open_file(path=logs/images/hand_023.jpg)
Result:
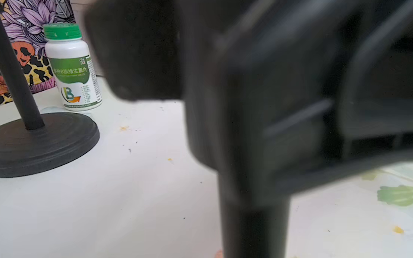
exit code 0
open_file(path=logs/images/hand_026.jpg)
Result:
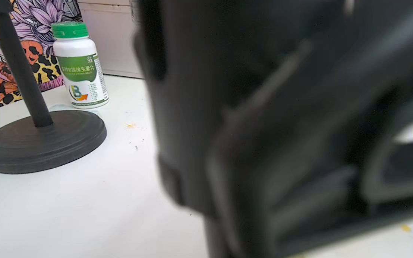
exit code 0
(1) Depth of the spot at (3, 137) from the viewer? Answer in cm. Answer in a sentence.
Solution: I'd estimate 32.4 cm.
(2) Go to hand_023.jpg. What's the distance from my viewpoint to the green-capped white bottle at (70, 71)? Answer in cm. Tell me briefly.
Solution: Estimated at 40.0 cm.
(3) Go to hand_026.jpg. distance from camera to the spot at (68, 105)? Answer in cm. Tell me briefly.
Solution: Approximately 44.5 cm.
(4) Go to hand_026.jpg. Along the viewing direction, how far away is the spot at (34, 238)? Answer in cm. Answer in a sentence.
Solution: I'd estimate 21.4 cm.
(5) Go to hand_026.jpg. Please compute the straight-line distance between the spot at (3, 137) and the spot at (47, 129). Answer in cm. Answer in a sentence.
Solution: I get 4.1 cm.
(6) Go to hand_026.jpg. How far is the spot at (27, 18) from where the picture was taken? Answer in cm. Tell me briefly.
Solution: 51.8 cm or so.
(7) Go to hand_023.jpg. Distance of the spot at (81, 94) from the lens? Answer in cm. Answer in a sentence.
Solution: It's about 41.6 cm away.
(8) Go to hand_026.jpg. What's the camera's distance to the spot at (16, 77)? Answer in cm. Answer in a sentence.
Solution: It's 30.7 cm away.
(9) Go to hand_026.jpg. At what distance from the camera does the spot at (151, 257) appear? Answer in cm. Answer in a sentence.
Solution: It's about 18.4 cm away.
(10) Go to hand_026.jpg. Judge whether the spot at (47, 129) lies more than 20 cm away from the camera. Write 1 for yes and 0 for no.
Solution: 1
